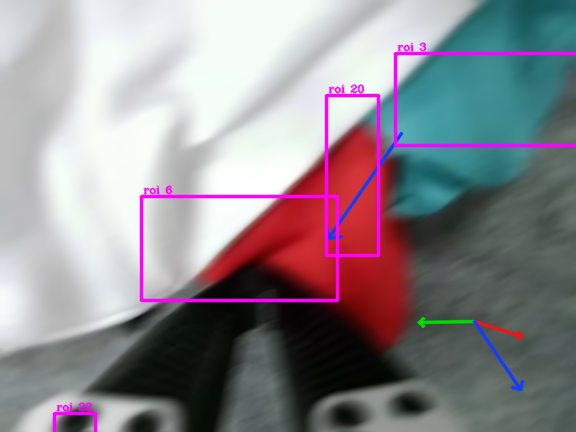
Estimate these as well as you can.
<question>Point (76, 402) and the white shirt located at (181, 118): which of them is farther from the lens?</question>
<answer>the white shirt located at (181, 118)</answer>
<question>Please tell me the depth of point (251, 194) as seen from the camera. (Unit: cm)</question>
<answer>approx. 11.8 centimetres</answer>
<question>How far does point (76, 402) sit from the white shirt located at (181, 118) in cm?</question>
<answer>approx. 7.6 centimetres</answer>
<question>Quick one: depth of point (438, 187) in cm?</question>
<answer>approx. 10.8 centimetres</answer>
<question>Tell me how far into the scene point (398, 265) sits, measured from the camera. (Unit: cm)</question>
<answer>approx. 12.0 centimetres</answer>
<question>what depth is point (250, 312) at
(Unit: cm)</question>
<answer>approx. 11.9 centimetres</answer>
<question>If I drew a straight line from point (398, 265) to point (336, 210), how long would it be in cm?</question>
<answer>approx. 2.5 centimetres</answer>
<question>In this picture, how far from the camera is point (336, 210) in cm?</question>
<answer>approx. 11.8 centimetres</answer>
